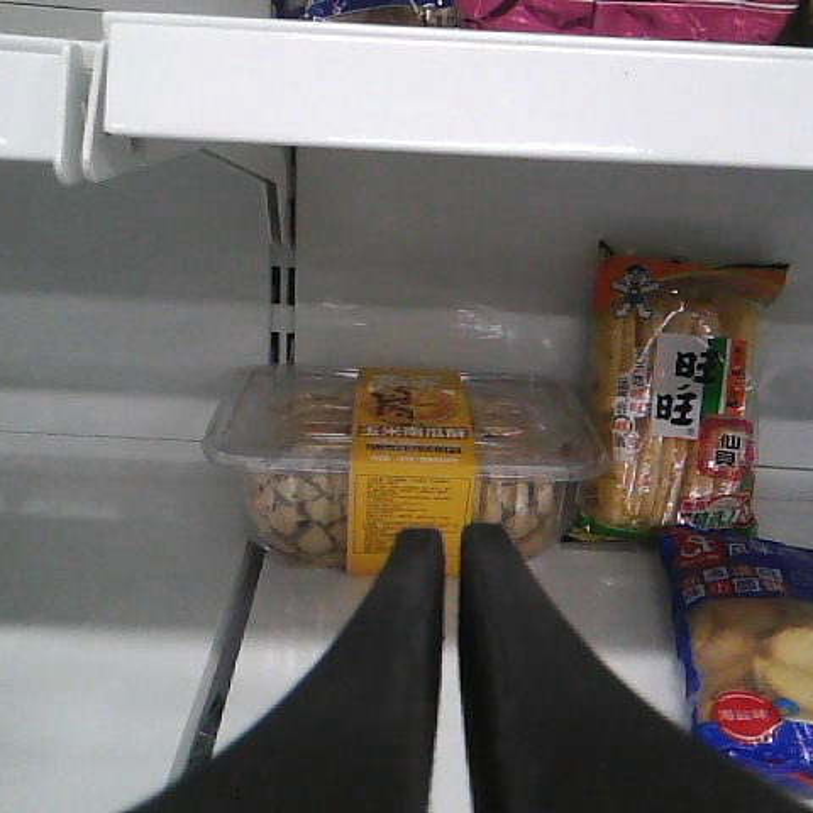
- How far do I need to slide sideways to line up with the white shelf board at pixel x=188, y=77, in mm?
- left 63 mm
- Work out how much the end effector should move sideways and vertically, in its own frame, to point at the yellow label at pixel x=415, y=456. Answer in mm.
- left 14 mm, down 141 mm
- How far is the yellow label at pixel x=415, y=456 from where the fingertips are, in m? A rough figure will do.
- 0.36 m
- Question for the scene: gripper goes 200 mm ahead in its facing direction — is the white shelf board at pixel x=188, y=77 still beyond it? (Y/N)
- N
